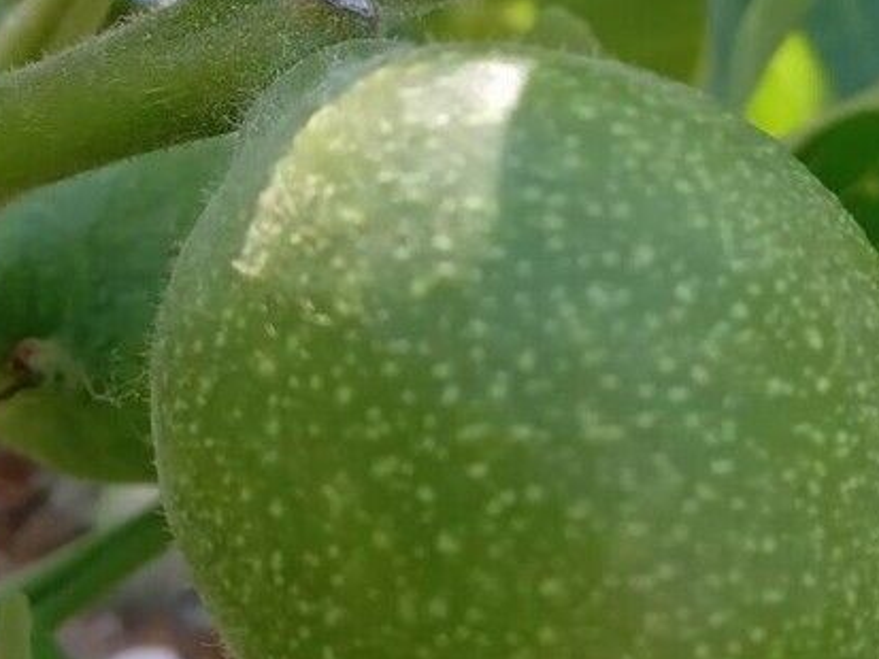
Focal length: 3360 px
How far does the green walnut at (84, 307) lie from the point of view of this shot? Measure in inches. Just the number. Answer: 9.1
